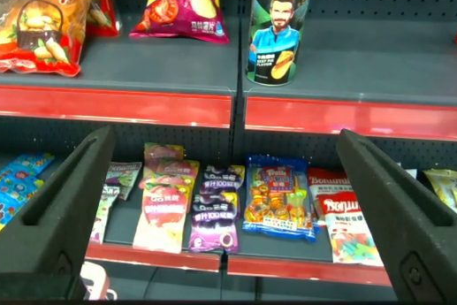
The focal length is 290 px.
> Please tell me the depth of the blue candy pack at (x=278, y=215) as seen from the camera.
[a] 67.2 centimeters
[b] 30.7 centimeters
a
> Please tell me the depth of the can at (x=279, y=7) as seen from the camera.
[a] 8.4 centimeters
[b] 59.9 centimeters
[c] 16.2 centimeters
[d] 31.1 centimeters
d
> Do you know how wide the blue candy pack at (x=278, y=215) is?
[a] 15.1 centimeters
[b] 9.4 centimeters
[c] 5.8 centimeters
a
